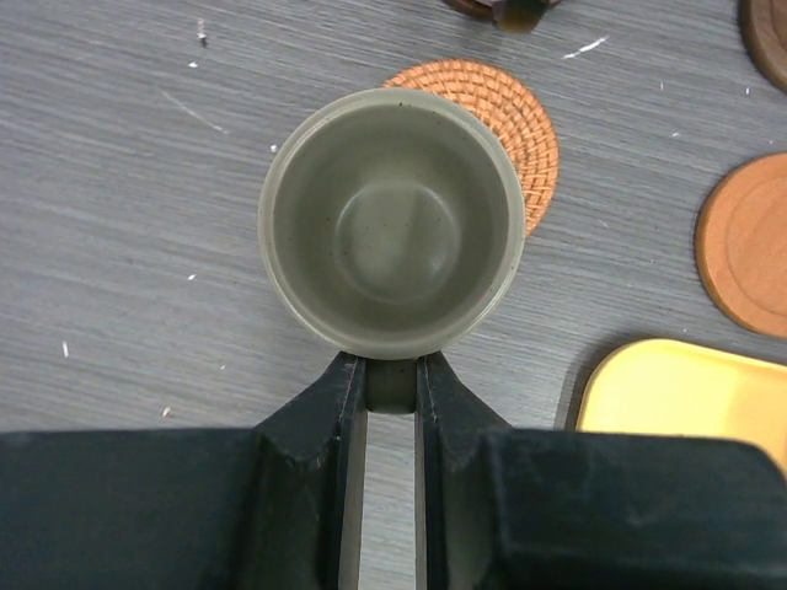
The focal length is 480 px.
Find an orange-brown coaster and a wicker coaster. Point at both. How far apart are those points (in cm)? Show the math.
Orange-brown coaster: pixel (750, 246), depth: about 22.9 cm
Wicker coaster: pixel (528, 135), depth: about 22.6 cm
Gap in the image plane: about 12.0 cm
Depth gap = 22.9 - 22.6 = 0.3 cm
Total distance = sqrt(gap in the image plane^2 + depth gap^2) = sqrt(12.0^2 + 0.3^2) = 12.0 cm
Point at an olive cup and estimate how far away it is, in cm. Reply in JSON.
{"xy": [391, 226], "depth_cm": 13.6}
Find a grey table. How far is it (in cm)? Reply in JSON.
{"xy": [123, 186], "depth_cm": 22.8}
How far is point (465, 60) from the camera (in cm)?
23.1
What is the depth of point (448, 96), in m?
0.226
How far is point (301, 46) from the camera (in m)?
0.230
